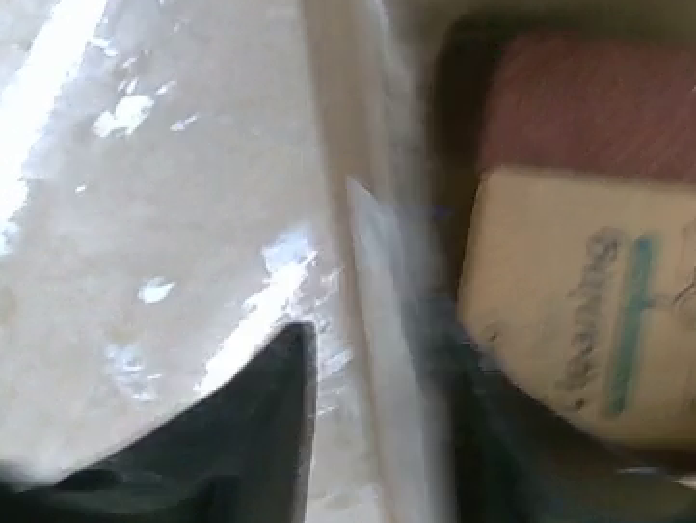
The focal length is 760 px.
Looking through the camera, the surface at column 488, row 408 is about ten centimetres away.
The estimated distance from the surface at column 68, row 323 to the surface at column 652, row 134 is nineteen centimetres.
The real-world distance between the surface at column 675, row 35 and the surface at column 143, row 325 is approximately twenty centimetres.
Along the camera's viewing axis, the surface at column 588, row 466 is eight centimetres out.
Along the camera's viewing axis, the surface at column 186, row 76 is twenty-four centimetres out.
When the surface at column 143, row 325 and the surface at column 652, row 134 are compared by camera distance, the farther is the surface at column 143, row 325.
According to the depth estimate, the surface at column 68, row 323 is twenty-six centimetres from the camera.
